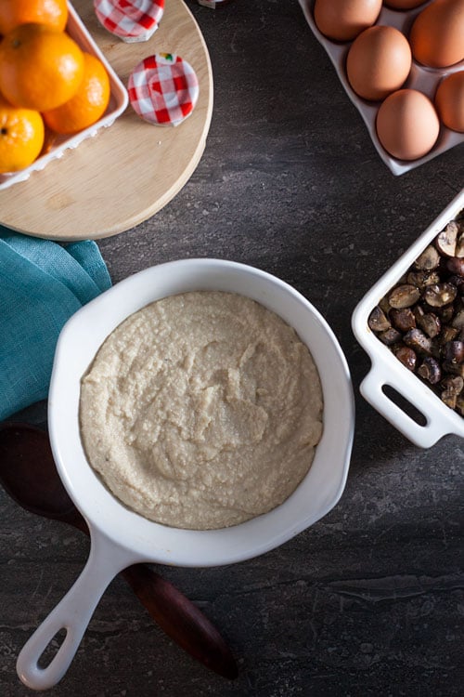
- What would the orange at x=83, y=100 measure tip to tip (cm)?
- Roughly 5.4cm.
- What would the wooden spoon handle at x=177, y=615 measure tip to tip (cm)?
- Roughly 16.6cm.
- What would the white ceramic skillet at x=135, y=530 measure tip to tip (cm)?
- Roughly 32.5cm.
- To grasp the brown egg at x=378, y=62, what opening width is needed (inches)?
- Roughly 1.8in.
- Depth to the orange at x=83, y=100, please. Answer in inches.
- Roughly 27.9in.
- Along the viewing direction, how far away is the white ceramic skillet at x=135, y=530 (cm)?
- Roughly 72.6cm.
